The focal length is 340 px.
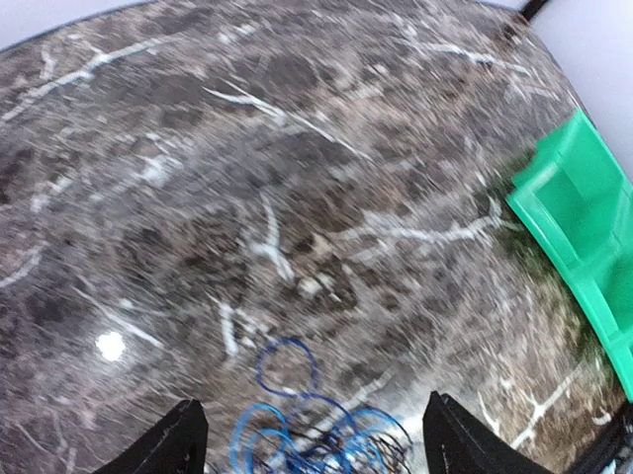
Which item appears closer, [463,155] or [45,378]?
[45,378]

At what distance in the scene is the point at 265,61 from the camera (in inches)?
12.40

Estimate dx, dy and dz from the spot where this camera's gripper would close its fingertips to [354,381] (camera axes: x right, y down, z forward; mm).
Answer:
(34, 59, 158)

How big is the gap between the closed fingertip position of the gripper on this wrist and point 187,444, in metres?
0.039

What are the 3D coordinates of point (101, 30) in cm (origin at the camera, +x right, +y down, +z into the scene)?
(-23.8, -24.0, 28.9)

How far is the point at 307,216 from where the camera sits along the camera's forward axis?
0.279m

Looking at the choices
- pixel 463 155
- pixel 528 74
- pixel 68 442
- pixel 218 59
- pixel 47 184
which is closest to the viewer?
pixel 68 442

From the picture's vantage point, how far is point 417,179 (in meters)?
0.313

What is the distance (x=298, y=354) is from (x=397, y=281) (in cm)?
10.3

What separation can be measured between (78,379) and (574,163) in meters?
0.596

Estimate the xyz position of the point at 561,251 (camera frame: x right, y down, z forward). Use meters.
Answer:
(0.266, 0.014, 0.289)

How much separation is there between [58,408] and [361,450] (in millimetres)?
247

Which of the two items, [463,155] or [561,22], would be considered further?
[561,22]

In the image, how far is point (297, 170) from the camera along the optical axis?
0.946 feet

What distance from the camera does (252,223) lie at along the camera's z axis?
268mm

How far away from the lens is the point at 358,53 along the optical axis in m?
0.345

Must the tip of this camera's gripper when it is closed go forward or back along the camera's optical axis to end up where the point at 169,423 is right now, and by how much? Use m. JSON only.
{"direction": "back", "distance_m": 0.017}

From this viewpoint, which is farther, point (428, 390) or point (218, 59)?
point (218, 59)

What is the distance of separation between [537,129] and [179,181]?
45.9 centimetres

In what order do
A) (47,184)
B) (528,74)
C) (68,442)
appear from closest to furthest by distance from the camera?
(68,442) → (47,184) → (528,74)

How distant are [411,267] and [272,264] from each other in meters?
0.121

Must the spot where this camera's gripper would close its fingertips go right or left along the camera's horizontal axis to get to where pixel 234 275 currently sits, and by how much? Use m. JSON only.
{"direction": "left", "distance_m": 0.058}

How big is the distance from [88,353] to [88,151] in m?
0.173

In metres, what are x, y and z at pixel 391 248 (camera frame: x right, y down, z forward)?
(0.071, 0.009, 0.287)

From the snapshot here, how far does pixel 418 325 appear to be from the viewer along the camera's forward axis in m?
0.274

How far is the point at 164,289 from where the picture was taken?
24.0 cm

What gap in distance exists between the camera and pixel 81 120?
0.259m
